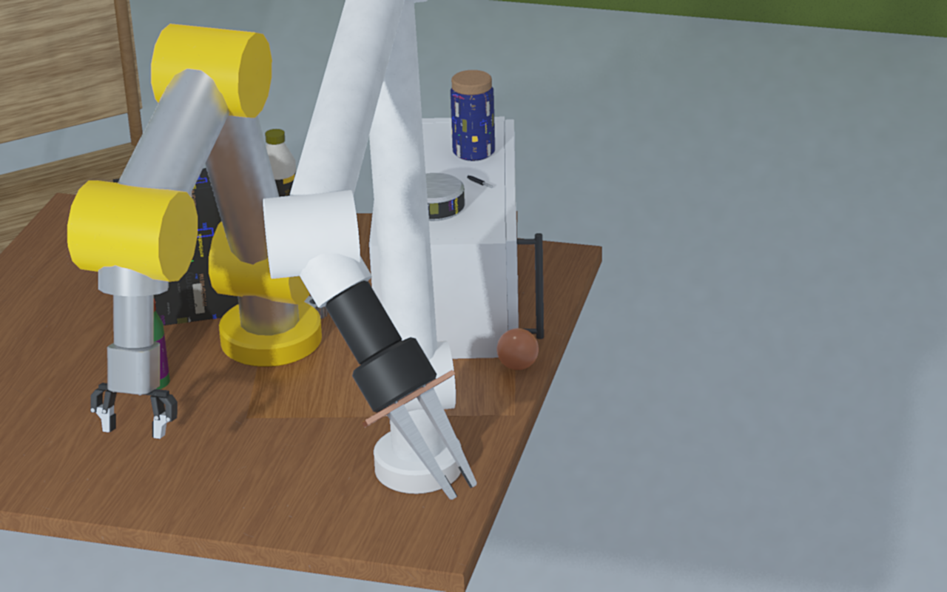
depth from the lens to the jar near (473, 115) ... 9.6 feet
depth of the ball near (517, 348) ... 9.2 feet
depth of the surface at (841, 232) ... 16.4 feet
